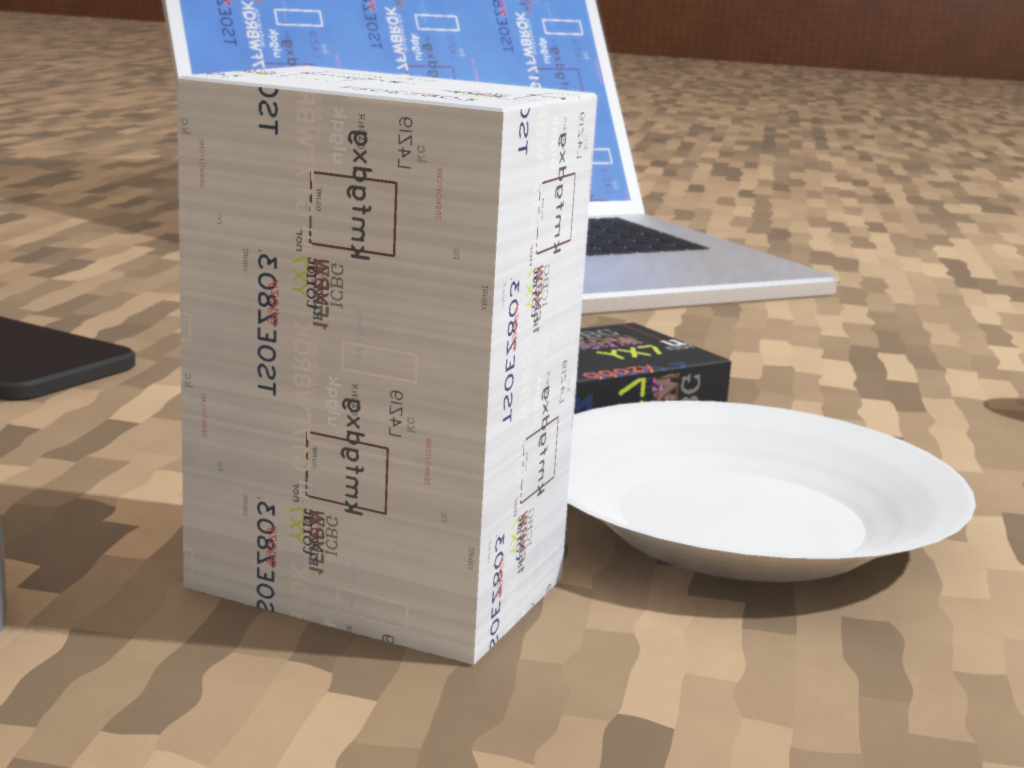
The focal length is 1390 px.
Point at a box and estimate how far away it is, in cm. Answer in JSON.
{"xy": [380, 346], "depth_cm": 36.2}
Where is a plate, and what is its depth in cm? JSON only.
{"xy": [759, 488], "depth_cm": 50.7}
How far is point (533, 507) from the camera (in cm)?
39.6
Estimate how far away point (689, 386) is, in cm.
57.6
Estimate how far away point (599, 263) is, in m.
0.84
